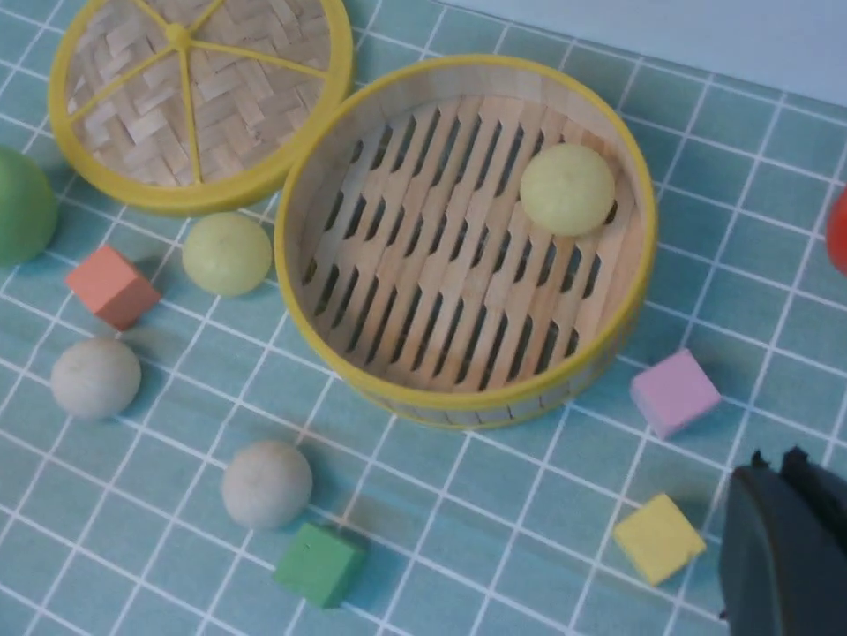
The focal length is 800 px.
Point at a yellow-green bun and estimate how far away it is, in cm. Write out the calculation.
Location: (567, 188)
Opposite edges: (520, 189), (614, 189)
Apparent span = 614 - 520 = 94 px
Actual span ≈ 5.2 cm
Depth = focal length * actual span / apparent span = 800 * 5.2 / 94 = 44.3 cm
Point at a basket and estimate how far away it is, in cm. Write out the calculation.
Location: (465, 312)
Opposite edges: (281, 203), (648, 276)
Apparent span = sqrt((648 - 281)^2 + (276 - 203)^2) = 374 px
Actual span ≈ 21.5 cm
Depth = focal length * actual span / apparent span = 800 * 21.5 / 374 = 46.0 cm
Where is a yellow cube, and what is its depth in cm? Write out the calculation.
Location: (657, 537)
Opposite edges: (631, 560), (685, 519)
Apparent span = sqrt((685 - 631)^2 + (560 - 519)^2) = 68 px
Actual span ≈ 3.5 cm
Depth = focal length * actual span / apparent span = 800 * 3.5 / 68 = 41.2 cm
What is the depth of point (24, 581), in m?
0.486
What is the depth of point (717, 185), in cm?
49.8
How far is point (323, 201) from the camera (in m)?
0.497
